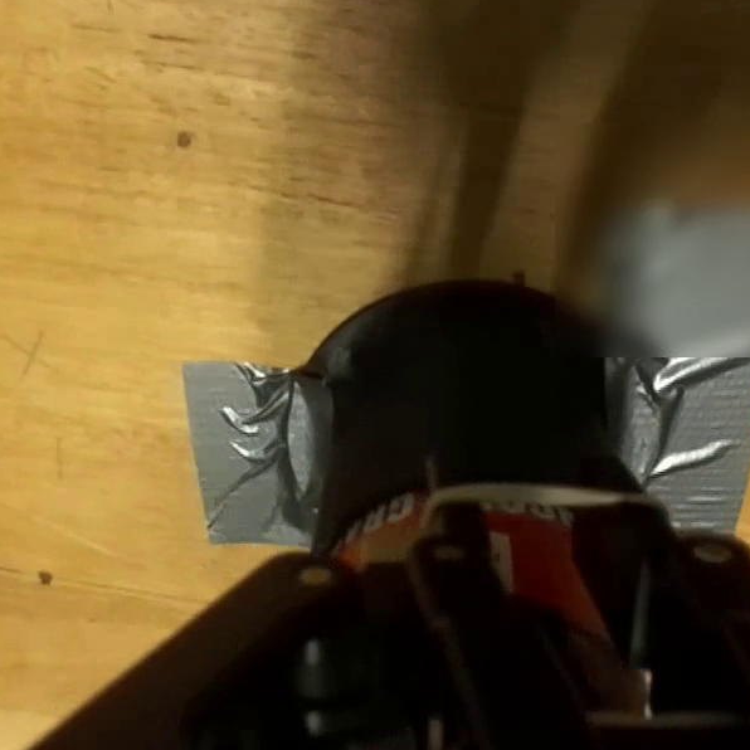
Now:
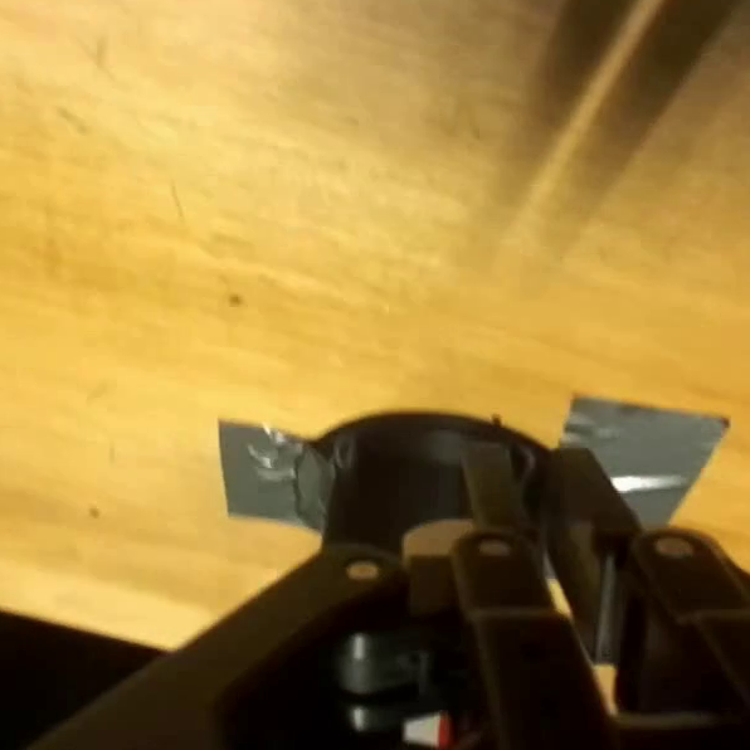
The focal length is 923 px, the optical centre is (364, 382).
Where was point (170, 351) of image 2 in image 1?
[118, 253]
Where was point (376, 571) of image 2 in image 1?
on the gripper
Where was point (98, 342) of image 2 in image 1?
[32, 258]
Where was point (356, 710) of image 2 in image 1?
on the gripper
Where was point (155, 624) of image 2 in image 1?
out of view
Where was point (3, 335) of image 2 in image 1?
out of view
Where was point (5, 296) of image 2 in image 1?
out of view
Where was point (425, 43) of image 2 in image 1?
out of view
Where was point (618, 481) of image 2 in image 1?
[689, 362]
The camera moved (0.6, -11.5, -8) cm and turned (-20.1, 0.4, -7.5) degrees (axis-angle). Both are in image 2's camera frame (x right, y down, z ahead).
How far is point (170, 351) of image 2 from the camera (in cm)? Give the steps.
Match in image 1: (118, 253)
Lens distortion: small
Corrected for the turn = (118, 253) rotated by (20.1, -0.4, 7.5) degrees = (123, -148)
Shift in y = -148 − 351 = -499 px
Pixels from centre = -148 − 382 = -530 px
Depth = (focal length × move down − pixels from centre × move ahead) ÷ shift = (923 × (-11.5) − (-530) × (-8)) ÷ (-499) = (-10614.5 − 4240) ÷ (-499) = -14854.5 ÷ (-499) = 29.8 cm
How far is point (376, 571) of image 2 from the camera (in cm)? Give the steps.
Match in image 1: it moves with the camera, so can't triangulate
Depth ≈ 11.9 cm
